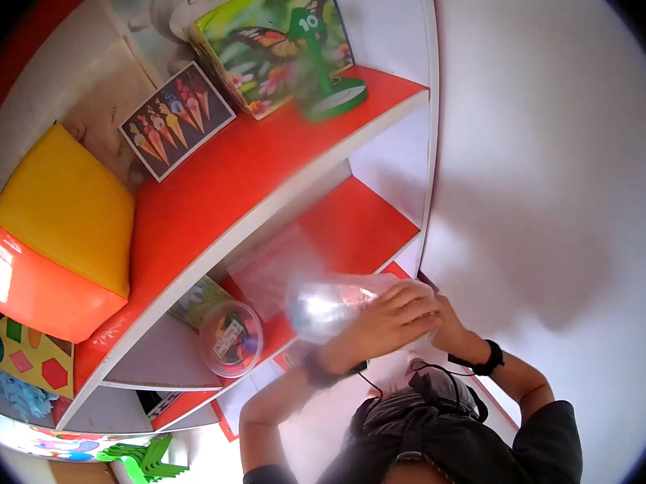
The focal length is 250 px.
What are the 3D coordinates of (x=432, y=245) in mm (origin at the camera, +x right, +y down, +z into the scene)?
(312, 9, 662)

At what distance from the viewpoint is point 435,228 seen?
23.05 inches

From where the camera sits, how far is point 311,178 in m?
0.233

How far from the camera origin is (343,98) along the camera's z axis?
0.788 feet

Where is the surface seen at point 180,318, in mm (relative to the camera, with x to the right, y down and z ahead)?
(-360, 188, 527)

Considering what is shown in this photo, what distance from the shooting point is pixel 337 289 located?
0.323 meters

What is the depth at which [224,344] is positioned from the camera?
1.555 ft

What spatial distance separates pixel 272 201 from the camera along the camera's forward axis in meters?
0.224

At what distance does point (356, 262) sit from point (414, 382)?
30.4 centimetres

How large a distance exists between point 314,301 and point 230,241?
0.162m

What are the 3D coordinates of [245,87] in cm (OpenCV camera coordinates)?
(-9.4, -19.0, 24.9)

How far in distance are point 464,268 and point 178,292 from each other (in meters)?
0.606

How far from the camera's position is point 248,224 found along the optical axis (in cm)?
22.2

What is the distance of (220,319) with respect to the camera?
0.543m

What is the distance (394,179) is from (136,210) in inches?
18.60

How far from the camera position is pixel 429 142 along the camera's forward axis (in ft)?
1.039
